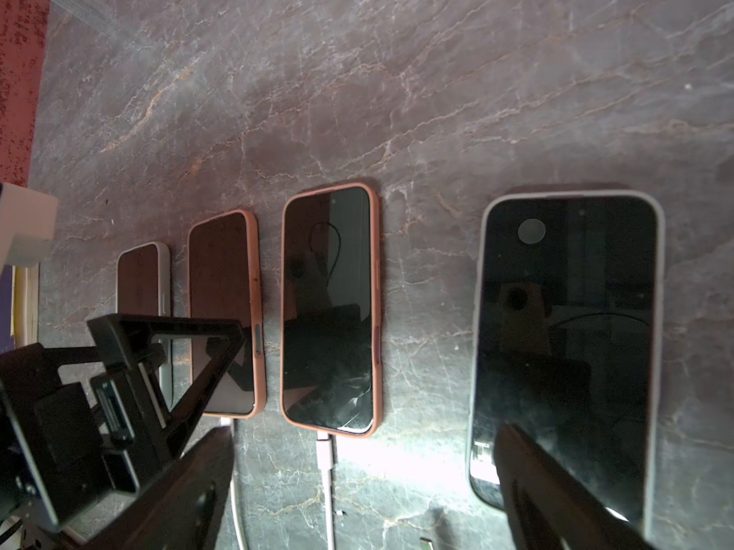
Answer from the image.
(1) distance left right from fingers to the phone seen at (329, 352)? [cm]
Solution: 2.1 cm to the left.
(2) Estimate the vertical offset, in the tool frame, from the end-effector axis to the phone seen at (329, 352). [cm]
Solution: 5.0 cm down.
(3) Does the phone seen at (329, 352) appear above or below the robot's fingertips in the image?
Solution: Above.
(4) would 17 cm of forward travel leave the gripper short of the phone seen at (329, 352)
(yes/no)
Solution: No.
